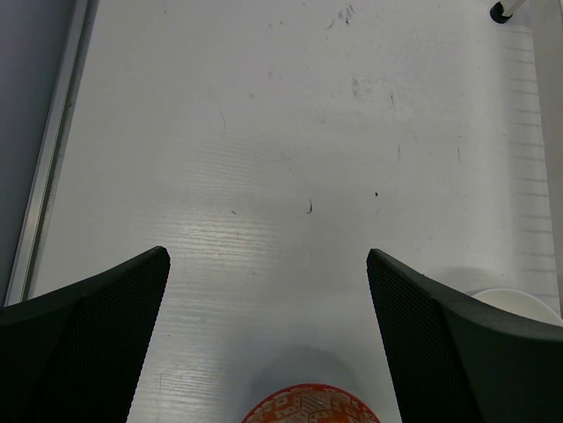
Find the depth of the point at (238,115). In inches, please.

I'd estimate 12.8 inches.

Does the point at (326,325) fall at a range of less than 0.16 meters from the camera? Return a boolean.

False

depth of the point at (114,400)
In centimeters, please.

The depth is 10.3 centimeters.

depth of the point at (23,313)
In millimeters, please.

Roughly 77 millimeters.

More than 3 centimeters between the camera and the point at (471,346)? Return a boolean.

True

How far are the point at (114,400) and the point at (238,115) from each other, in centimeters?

Roughly 26.8 centimeters in a straight line.

